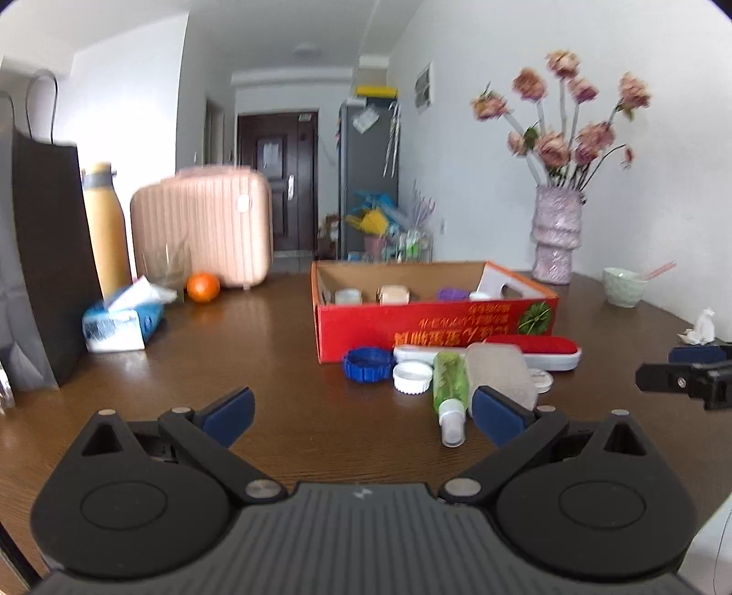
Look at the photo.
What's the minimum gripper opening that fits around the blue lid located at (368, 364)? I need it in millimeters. That'd be about 54 mm.
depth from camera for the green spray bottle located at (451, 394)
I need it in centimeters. The depth is 28.6 cm.
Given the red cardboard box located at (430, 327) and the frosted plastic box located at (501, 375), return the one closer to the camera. The frosted plastic box is the nearer one.
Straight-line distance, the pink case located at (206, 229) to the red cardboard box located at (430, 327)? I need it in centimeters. Around 47.7 cm.
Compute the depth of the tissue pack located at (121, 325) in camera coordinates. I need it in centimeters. Maybe 38.4 cm.
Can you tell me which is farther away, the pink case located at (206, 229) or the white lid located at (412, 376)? Looks like the pink case.
